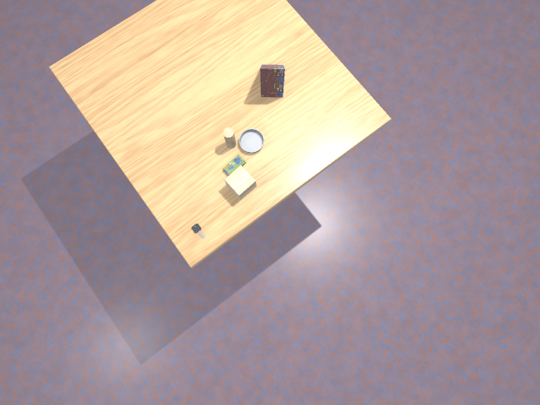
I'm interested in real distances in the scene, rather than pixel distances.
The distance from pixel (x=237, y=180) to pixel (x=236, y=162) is 8.4 centimetres.
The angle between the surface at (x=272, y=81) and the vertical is 0°.
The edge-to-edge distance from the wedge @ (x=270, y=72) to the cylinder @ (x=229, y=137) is 15.5 centimetres.
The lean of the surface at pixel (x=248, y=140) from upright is 90°.
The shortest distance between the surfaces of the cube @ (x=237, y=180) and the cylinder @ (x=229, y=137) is 7.4 centimetres.
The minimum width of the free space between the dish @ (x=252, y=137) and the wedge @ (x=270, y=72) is 10.9 centimetres.
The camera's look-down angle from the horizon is 77°.
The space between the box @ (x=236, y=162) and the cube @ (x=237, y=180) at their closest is 0.9 centimetres.
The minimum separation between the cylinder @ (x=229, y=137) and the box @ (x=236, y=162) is 2.7 centimetres.
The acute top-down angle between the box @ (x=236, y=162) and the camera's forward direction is 44°.
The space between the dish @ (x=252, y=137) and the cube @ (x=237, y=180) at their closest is 5.5 centimetres.
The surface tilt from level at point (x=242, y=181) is 0°.
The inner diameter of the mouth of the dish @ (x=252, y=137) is 6.7 centimetres.
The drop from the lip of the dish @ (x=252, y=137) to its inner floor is 1.4 centimetres.
